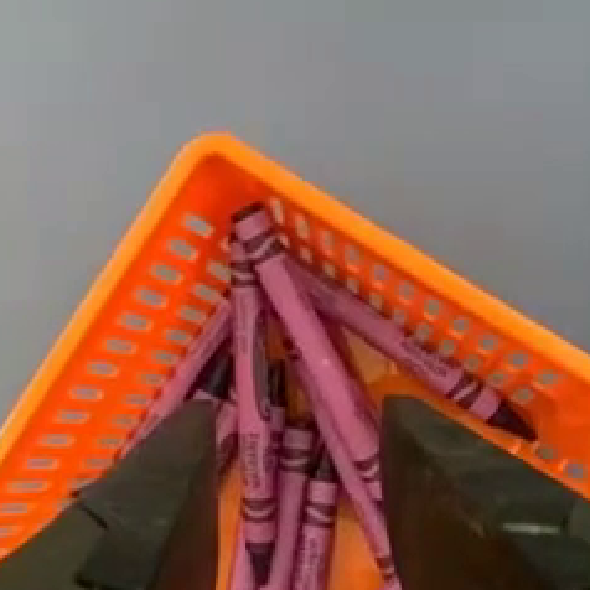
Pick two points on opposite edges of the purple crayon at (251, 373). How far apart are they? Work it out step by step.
True size ≈ 8.4 cm
Endpoints: (246, 260), (263, 582)
Size in the image = sqrt((263 - 246)^2 + (582 - 260)^2) = 322 px
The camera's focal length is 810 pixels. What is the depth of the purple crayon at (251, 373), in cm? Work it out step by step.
Distance from the camera = focal length * true size / size in the image = 810 * 8.4 / 322 = 21.1 cm
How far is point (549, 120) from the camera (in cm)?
21.6
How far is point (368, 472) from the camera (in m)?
0.202
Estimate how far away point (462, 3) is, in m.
0.225
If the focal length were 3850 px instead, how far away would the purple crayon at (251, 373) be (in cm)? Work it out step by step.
Distance from the camera = focal length * true size / size in the image = 3850 * 8.4 / 322 = 100.4 cm
